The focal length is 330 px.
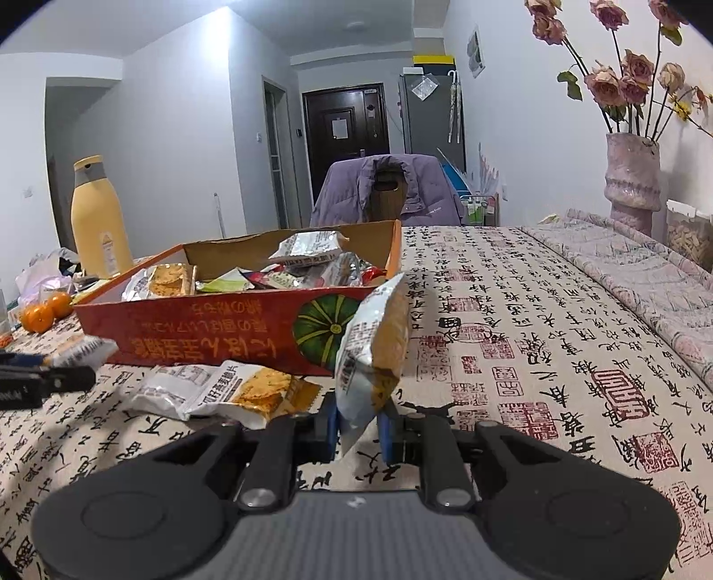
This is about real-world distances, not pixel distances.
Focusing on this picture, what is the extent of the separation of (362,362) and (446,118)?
313.3 cm

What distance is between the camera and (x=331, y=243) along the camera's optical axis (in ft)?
0.872

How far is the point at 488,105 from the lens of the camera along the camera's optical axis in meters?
1.679

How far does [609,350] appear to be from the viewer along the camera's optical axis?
220mm

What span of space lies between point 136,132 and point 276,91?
1758 millimetres

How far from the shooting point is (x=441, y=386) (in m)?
0.216

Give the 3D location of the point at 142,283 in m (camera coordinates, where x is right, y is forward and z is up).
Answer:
(-0.217, 0.284, 0.039)

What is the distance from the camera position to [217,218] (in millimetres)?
2680

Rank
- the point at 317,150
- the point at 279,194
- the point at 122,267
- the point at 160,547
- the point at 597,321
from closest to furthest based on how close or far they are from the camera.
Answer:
the point at 160,547 → the point at 597,321 → the point at 122,267 → the point at 279,194 → the point at 317,150

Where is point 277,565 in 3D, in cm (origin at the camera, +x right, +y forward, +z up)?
(-1.2, 3.9, -3.6)

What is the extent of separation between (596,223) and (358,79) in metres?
4.483

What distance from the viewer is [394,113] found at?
393.6 centimetres

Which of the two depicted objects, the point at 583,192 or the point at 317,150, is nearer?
the point at 583,192

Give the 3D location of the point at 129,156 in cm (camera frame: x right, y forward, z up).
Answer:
(-227.6, 241.2, 165.7)

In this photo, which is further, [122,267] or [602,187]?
[602,187]

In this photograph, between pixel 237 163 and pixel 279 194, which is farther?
pixel 279 194

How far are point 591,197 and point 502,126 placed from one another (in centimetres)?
100.5

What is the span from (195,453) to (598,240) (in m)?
0.665

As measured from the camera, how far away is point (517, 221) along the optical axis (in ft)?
5.046

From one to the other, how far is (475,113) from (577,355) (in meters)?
2.532

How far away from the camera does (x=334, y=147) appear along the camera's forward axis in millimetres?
4245

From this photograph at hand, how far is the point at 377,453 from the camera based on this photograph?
0.170 m

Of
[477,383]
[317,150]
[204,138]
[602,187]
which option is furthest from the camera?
[317,150]
